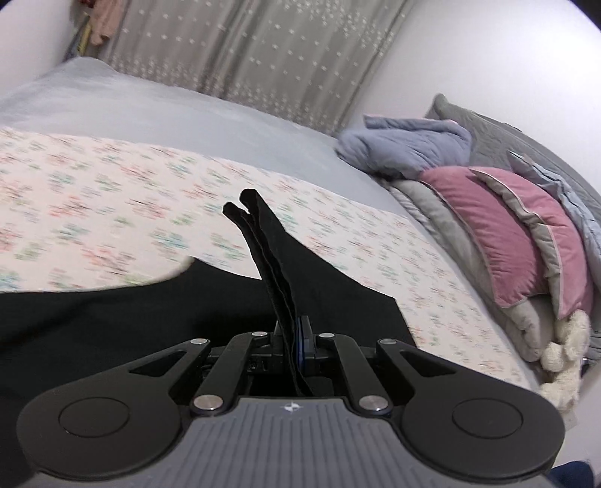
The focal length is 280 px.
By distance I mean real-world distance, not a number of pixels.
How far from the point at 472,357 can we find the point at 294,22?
2264mm

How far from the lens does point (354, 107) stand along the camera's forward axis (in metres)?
2.254

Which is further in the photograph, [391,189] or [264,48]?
[264,48]

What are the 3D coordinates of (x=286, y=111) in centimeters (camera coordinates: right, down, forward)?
(-6.0, -121.5, 217.0)

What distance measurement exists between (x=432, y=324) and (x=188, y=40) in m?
2.177

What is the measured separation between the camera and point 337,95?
2161 millimetres

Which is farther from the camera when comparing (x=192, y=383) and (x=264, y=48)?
(x=264, y=48)

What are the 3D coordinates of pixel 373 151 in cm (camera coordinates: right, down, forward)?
(31.4, -40.4, 101.7)

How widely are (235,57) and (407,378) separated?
89.69 inches

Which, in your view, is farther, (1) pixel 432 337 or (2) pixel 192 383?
(1) pixel 432 337

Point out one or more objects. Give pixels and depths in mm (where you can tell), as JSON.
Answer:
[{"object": "pink pillow", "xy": [500, 233], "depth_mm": 625}, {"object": "white plush toy", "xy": [567, 357]}, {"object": "black pants", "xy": [113, 330]}]

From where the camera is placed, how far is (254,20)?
4.927ft

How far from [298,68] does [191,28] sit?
2.981 ft

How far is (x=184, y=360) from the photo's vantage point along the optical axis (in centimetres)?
8.1

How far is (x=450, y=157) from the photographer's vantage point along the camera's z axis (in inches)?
43.05

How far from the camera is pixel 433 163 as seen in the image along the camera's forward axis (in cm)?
100.0

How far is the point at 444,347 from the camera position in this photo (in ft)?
1.217

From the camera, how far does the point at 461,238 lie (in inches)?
29.47
